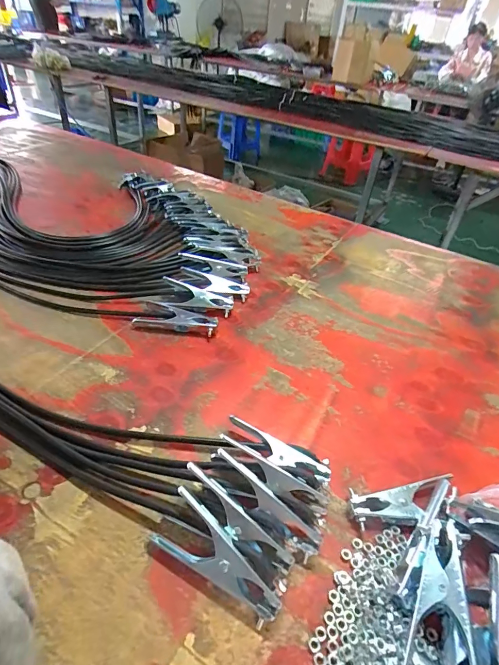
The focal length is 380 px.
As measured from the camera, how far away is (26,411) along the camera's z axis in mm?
487

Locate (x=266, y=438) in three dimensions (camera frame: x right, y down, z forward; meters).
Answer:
(0.021, 0.131, 0.466)

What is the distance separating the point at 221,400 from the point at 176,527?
0.179 metres

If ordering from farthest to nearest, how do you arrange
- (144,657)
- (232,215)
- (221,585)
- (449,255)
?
1. (232,215)
2. (449,255)
3. (221,585)
4. (144,657)

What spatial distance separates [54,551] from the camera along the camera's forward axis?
1.223 ft

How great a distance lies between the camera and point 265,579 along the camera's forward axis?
1.122ft

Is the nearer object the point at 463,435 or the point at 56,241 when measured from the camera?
the point at 463,435

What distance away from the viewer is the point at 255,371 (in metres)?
0.586

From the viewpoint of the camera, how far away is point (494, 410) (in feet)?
1.851

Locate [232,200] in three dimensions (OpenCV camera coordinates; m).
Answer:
(-0.051, -0.401, 1.156)

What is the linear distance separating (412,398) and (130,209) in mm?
822

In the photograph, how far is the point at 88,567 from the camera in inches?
14.27

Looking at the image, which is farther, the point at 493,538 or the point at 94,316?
the point at 94,316

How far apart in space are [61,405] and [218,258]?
16.78 inches

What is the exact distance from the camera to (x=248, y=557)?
354 millimetres

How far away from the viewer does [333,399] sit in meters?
0.553

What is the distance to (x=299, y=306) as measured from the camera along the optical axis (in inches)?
28.91

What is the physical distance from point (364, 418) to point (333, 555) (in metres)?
0.194

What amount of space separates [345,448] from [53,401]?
1.278 feet

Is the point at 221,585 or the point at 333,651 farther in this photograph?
the point at 221,585

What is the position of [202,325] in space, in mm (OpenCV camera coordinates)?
(-78, -12, 638)

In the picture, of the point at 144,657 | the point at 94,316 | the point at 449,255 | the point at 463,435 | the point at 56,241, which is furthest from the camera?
the point at 449,255

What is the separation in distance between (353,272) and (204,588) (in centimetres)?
68.2
